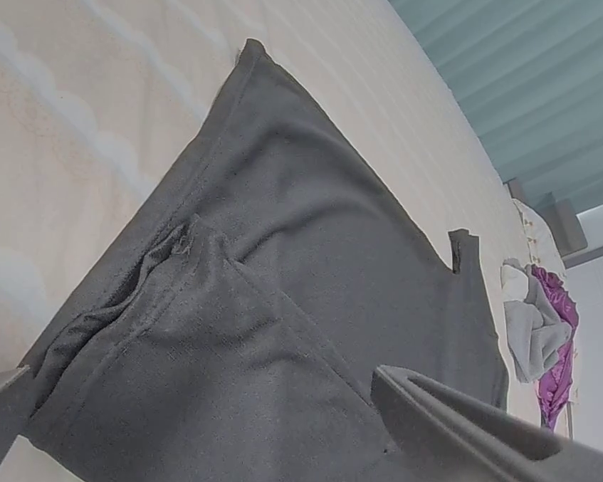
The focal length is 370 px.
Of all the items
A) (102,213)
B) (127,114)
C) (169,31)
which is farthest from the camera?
(169,31)

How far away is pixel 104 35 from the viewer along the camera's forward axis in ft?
0.574

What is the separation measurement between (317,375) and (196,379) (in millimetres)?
84

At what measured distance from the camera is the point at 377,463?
24.1 centimetres

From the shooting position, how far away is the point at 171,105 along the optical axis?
0.202m

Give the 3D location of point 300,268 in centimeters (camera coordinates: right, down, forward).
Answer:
(0.0, 1.7, 24.2)

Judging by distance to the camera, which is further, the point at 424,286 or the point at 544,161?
the point at 544,161

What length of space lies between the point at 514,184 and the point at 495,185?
0.712 metres

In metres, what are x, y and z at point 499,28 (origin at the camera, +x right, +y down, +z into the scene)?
(0.869, -0.838, 1.352)

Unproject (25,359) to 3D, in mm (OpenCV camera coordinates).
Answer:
(-97, 47, 107)

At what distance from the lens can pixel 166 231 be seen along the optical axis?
0.560 ft

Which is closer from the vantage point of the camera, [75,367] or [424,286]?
[75,367]

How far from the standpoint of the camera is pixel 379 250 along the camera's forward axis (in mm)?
341

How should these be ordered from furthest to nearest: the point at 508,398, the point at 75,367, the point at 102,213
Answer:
the point at 508,398
the point at 102,213
the point at 75,367

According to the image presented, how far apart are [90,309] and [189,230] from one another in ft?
0.219

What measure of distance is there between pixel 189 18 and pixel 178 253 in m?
0.195

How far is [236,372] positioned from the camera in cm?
17.1

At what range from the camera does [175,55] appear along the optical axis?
21.8 centimetres

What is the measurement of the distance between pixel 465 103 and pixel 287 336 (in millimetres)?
1749

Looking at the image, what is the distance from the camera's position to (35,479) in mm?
98

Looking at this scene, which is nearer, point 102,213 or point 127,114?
point 102,213

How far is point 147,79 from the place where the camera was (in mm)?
191

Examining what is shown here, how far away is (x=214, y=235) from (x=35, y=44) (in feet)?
0.458
